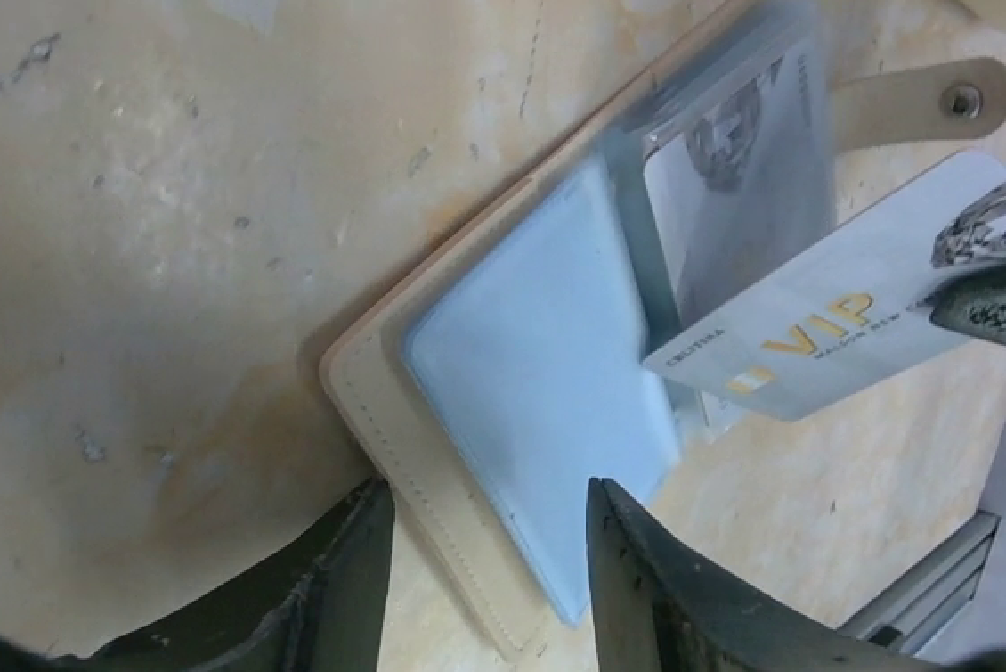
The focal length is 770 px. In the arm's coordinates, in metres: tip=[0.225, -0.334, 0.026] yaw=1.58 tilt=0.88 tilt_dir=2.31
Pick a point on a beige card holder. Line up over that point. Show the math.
Beige card holder: at (894, 109)
Where the gripper would land: (431, 467)
Offset right in the image ~ 0.139 m
Offset up in the image ~ 0.073 m
Image right, in the arm's axes = (cos(yaw), sin(yaw)) = (cos(1.58), sin(1.58)) = (-0.009, 1.000)
Image up, in the arm's axes = (-sin(yaw), cos(yaw)) = (-1.000, -0.009)
Move = offset right * image right + offset up * image up = 0.139 * (-0.009, 1.000) + 0.073 * (-1.000, -0.009) = (-0.074, 0.138) m
Goal = tip + move = (0.225, -0.334) + (-0.074, 0.138) = (0.151, -0.196) m
Distance to move = sqrt((-0.074)**2 + 0.138**2) = 0.157 m
Already lined up (within 0.02 m)? 0.157 >= 0.02, so no
